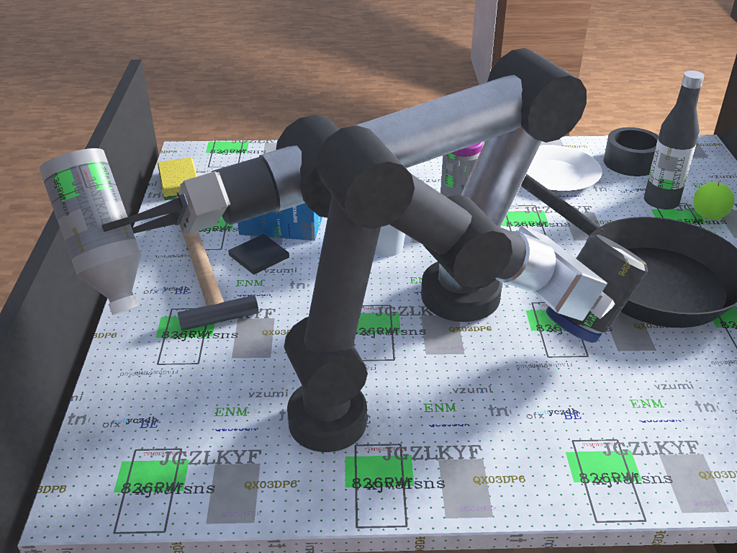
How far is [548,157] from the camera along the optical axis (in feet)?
4.98

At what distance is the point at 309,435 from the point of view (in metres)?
0.95

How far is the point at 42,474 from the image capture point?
3.220 ft

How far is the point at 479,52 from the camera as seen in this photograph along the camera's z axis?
335.9 cm

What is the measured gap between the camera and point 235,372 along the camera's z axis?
3.519ft

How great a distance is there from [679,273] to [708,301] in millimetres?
71

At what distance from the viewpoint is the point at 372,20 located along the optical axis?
3989 millimetres

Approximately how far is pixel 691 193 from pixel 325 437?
0.85 m

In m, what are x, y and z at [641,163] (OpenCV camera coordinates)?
(0.491, -0.204, 1.458)

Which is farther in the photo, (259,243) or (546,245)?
(259,243)

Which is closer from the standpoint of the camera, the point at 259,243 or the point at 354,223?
the point at 354,223

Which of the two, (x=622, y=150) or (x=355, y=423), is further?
(x=622, y=150)

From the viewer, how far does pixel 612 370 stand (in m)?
1.08

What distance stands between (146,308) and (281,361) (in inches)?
9.18

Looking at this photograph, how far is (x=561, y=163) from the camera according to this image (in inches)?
59.16

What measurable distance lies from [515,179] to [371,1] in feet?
11.20

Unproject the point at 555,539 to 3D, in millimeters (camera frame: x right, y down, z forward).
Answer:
(204, 287, 887)
